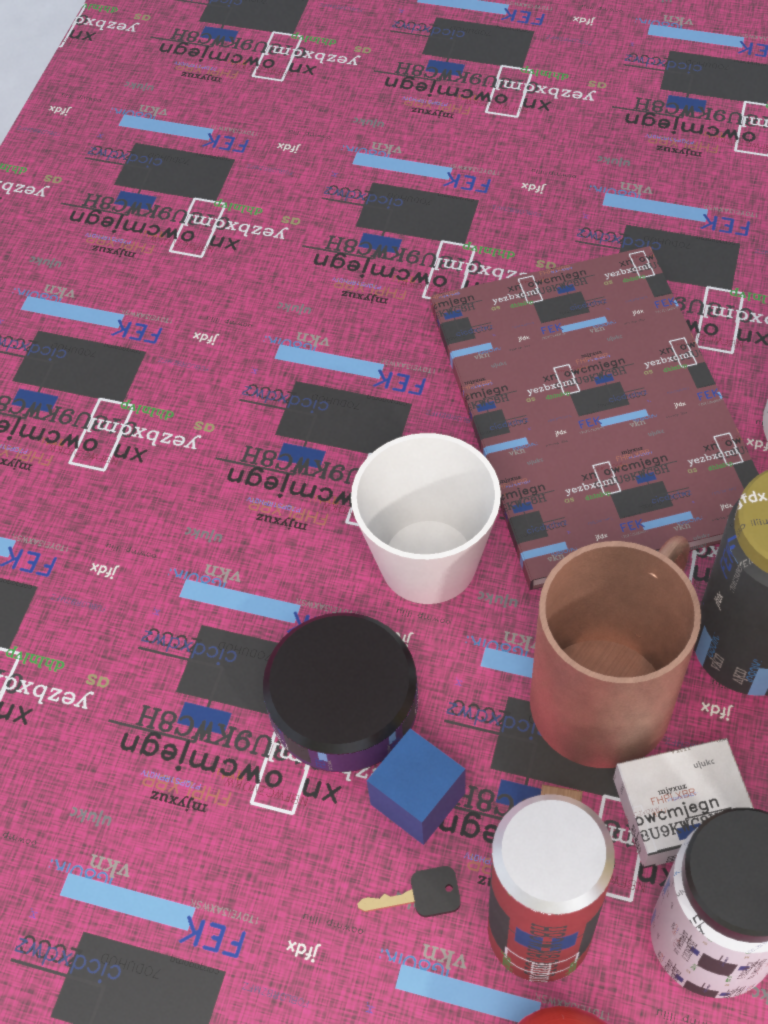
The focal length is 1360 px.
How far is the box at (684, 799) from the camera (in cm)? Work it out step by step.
True size ≈ 6.4 cm
Edge pixels: (627, 818), (742, 780)
Size in pixels = √((742 - 627)² + (818 - 780)²) = 121 px
Depth = focal length · true size / size in pixels = 1360 · 6.4 / 121 = 71.9 cm
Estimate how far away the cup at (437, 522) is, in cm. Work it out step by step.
True size ≈ 9.5 cm
Edge pixels: (398, 438), (467, 585)
Size in pixels = √((467 - 398)² + (585 - 438)²) = 162 px
Depth = focal length · true size / size in pixels = 1360 · 9.5 / 162 = 79.8 cm
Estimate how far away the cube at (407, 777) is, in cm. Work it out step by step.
True size ≈ 4.6 cm
Edge pixels: (384, 759), (449, 811)
Size in pixels = √((449 - 384)² + (811 - 759)²) = 83 px
Depth = focal length · true size / size in pixels = 1360 · 4.6 / 83 = 75.4 cm
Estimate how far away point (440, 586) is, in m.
0.78
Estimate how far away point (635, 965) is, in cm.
69.2
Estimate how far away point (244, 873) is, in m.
0.73
